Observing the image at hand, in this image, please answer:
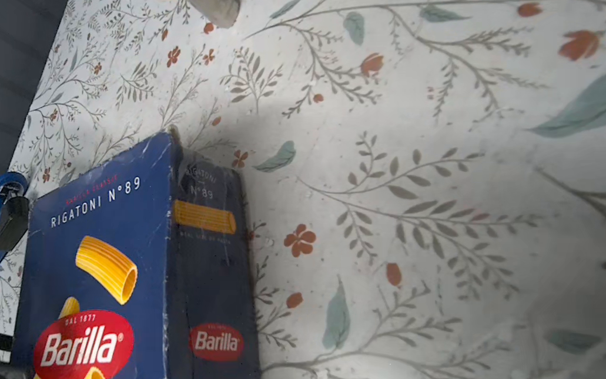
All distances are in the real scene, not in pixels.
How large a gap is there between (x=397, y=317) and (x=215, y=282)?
0.265 feet

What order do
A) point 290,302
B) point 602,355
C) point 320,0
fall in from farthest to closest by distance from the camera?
point 320,0 → point 290,302 → point 602,355

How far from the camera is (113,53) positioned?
37.9 centimetres

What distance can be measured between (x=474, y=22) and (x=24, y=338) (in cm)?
28.2

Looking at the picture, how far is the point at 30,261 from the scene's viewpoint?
21.9cm

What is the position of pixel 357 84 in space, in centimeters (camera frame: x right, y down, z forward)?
(2.5, -5.2, 23.0)

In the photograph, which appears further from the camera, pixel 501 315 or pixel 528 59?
pixel 528 59

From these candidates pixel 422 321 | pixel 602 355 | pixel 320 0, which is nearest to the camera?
pixel 602 355

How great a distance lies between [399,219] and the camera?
199 mm

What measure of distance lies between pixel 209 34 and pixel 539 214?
0.235 meters

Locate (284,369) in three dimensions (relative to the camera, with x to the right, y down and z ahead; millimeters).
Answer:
(-11, 85, 201)

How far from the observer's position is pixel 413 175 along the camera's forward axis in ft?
0.664

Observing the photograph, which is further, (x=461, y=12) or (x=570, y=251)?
(x=461, y=12)

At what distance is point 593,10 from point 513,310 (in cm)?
11.0

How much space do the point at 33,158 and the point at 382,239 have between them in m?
0.423

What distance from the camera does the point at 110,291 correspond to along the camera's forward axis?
0.175 meters

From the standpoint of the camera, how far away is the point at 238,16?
29.3 centimetres

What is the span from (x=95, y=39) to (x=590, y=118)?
423mm

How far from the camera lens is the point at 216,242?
20.0cm

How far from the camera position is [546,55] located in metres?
0.194

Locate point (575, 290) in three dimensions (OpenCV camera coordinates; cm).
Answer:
(8.6, 3.3, 16.7)

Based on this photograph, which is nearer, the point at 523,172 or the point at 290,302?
the point at 523,172

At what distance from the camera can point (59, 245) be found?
208mm
